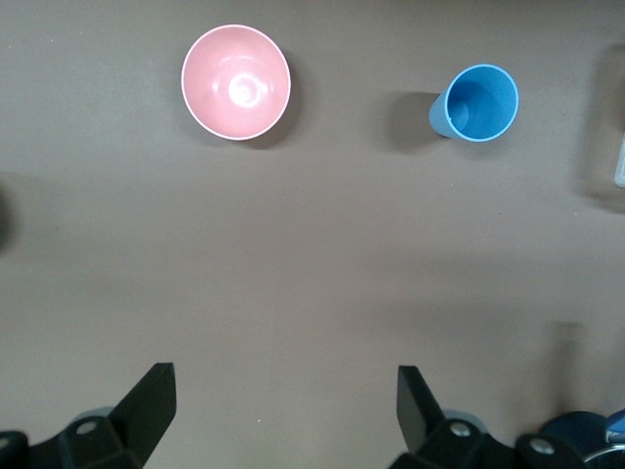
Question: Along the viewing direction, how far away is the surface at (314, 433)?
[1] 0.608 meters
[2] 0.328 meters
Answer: [1]

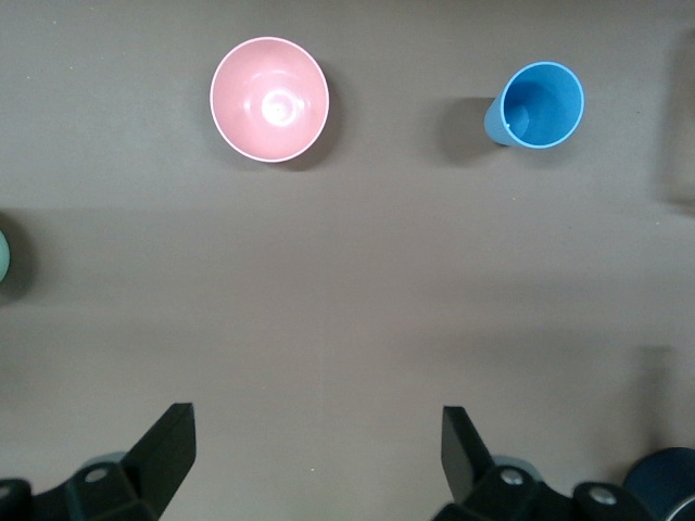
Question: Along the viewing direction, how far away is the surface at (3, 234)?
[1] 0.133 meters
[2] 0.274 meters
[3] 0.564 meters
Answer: [3]

